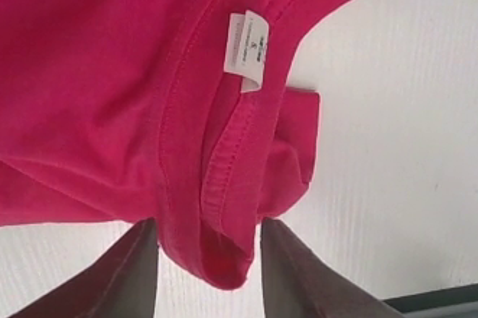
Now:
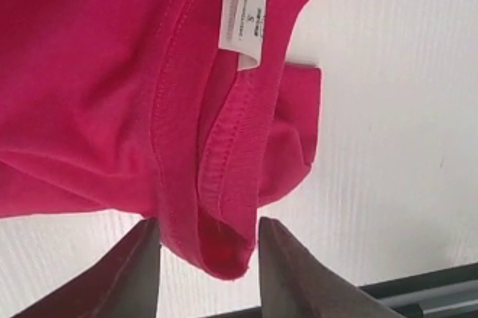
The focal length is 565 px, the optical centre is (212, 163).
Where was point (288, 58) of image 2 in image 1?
[288, 83]
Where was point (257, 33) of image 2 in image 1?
[260, 59]
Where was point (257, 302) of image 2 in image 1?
[259, 315]
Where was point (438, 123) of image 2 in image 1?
[432, 148]
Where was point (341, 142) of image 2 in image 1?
[339, 163]
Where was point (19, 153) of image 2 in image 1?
[36, 164]
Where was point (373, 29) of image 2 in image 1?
[369, 58]
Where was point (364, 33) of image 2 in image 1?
[361, 62]
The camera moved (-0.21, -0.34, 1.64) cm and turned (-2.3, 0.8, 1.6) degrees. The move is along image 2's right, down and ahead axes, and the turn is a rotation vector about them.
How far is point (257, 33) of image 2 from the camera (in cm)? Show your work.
In image 1: (260, 59)
Lens distortion: small
Corrected for the turn = (260, 59) rotated by (2.3, -0.8, -1.6) degrees = (249, 34)
Disparity in x = 249 - 257 = -8 px, too small to triangulate
Depth by eye ≈ 20.3 cm
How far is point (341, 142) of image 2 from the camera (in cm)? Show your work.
In image 1: (339, 163)
Lens distortion: small
Corrected for the turn = (339, 163) rotated by (2.3, -0.8, -1.6) degrees = (330, 137)
Disparity in x = 330 - 341 = -11 px
Pixels from centre = 330 - 212 = 118 px
Depth = (focal length · move right - pixels from centre · move ahead) / disparity = (565 · (-0.21) - 118 · 1.64) / (-11) = (-118.65 - 193.52) / (-11) = -312.17 / (-11) = 28.4 cm
